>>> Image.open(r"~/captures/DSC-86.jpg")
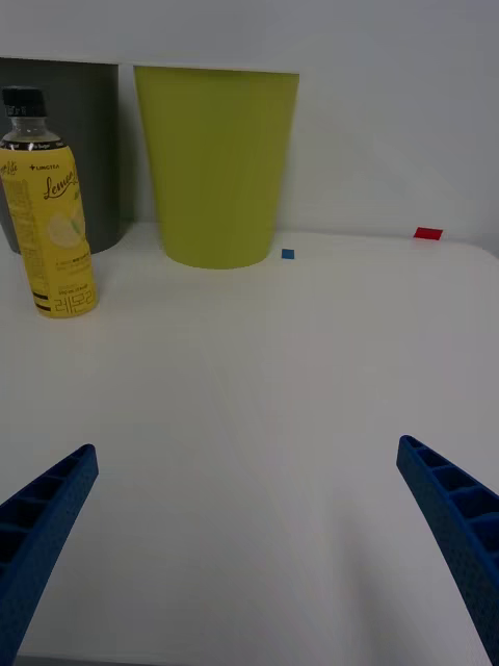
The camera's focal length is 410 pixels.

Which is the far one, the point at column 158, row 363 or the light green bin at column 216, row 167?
the light green bin at column 216, row 167
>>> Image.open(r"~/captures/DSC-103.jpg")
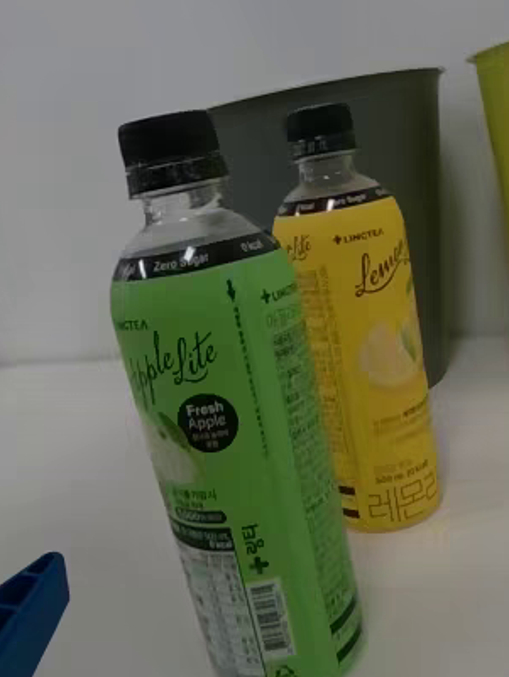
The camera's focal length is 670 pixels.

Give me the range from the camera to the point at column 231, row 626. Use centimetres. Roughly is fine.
23 centimeters
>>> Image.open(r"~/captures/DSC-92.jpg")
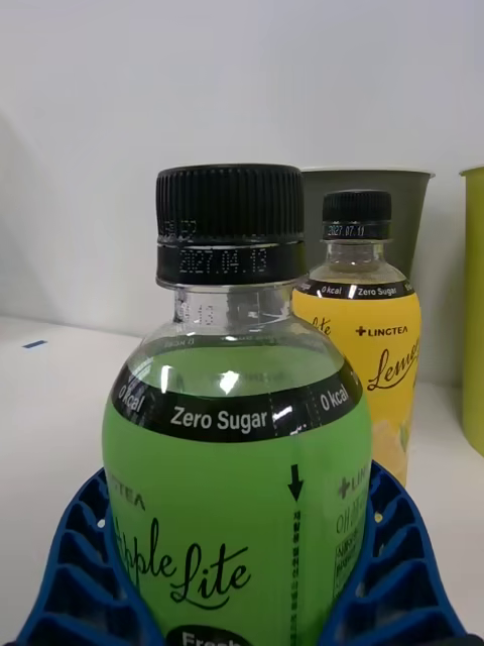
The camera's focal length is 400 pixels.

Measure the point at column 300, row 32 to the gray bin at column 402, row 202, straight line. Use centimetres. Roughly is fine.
25 centimeters
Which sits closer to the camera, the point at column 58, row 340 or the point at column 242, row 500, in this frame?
the point at column 242, row 500
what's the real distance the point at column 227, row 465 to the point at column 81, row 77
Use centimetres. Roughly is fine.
64 centimeters
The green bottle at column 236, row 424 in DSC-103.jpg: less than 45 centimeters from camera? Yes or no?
yes
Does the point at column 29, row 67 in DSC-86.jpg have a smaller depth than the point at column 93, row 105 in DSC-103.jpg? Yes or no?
yes
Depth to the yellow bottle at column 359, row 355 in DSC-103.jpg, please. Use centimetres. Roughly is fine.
30 centimeters
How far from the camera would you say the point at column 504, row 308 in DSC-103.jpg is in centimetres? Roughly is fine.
58 centimeters
